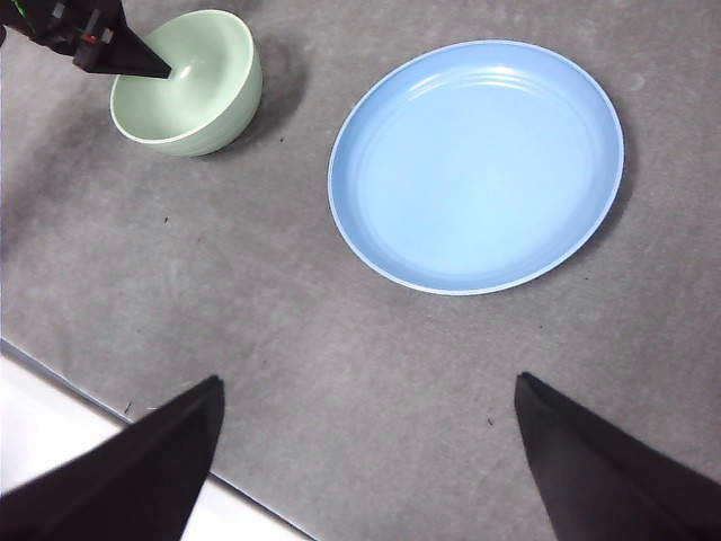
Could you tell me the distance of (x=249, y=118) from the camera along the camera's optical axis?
1.421 ft

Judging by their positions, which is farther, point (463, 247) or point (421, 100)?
point (421, 100)

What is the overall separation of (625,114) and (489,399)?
0.221 meters

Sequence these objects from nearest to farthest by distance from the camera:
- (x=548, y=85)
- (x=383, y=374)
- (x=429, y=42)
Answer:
(x=383, y=374), (x=548, y=85), (x=429, y=42)

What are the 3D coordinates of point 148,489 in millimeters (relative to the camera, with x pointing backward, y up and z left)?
(-88, -38, 38)

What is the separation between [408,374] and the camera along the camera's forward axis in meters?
0.335

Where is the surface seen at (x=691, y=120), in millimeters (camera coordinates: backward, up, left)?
(-342, 100, -216)

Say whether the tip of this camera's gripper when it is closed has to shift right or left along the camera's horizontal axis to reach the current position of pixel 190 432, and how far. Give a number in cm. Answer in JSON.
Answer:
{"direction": "left", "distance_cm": 3.7}

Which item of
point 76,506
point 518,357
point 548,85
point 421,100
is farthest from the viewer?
point 421,100

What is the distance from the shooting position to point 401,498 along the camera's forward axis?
309 mm

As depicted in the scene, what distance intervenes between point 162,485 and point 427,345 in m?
0.257

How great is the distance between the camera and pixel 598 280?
323 mm

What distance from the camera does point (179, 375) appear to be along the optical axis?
383mm

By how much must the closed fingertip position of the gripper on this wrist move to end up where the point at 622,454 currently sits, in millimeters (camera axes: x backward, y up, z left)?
(40, -1, -40)

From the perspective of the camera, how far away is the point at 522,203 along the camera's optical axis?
35.3 centimetres

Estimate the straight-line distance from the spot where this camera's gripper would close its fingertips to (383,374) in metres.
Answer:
0.221

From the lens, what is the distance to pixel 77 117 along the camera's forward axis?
0.526m

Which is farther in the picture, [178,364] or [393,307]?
[178,364]

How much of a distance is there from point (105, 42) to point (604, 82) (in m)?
0.376

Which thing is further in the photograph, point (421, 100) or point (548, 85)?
point (421, 100)

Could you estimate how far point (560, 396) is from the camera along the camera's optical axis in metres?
0.108

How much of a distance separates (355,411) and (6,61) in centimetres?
60.8

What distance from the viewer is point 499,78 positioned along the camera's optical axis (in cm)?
39.2

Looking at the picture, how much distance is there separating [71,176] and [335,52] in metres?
0.282

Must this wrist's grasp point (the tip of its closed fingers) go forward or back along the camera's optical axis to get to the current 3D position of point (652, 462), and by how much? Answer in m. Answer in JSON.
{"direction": "back", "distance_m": 0.042}

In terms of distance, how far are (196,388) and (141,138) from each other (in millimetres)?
373

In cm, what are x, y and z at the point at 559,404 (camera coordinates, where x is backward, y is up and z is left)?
(-10.3, -2.7, -3.8)
